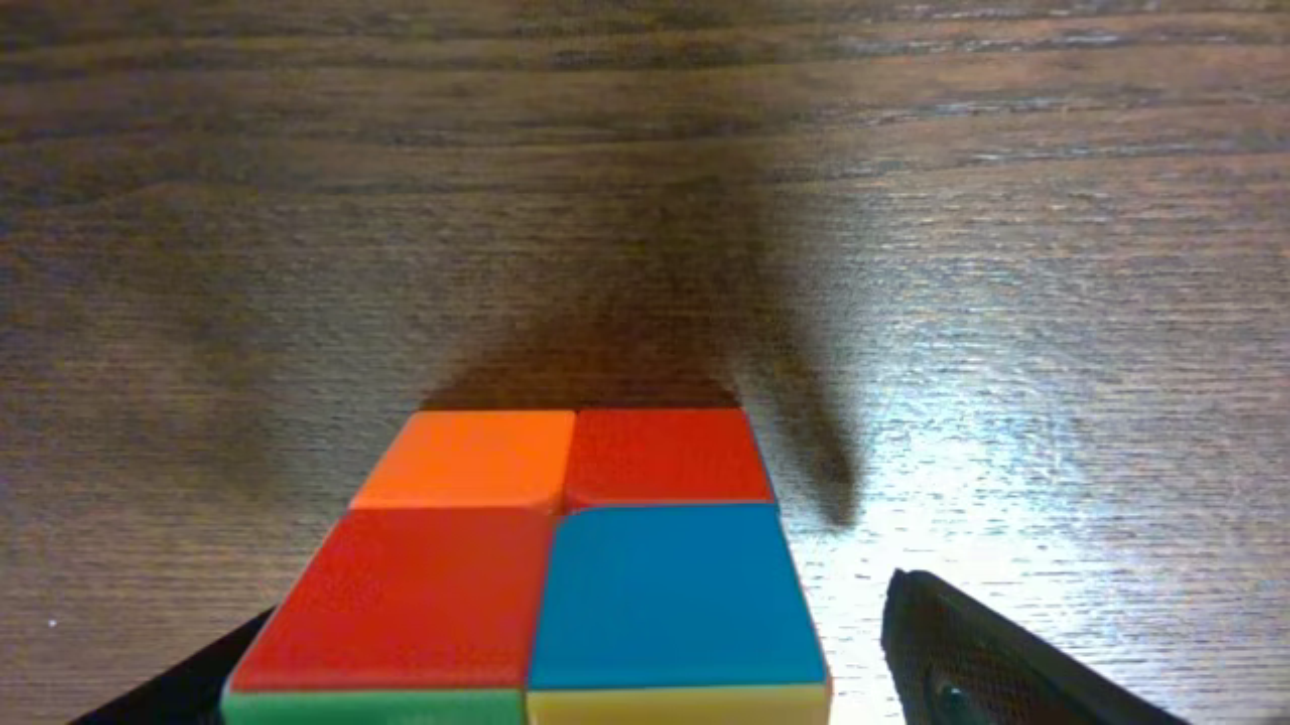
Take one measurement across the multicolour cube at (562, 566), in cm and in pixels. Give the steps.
Real size ≈ 4.9 cm
Edge pixels: (307, 566), (793, 566)
Apparent size = 793 - 307 = 486 px
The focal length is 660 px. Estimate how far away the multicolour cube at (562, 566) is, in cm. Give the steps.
Distance = focal length · real size / apparent size = 660 · 4.9 / 486 = 6.7 cm
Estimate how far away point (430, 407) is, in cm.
9.8
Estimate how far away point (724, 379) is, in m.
0.096
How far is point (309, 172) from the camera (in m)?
0.085
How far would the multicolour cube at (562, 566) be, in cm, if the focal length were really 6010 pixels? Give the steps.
Distance = focal length · real size / apparent size = 6010 · 4.9 / 486 = 60.6 cm
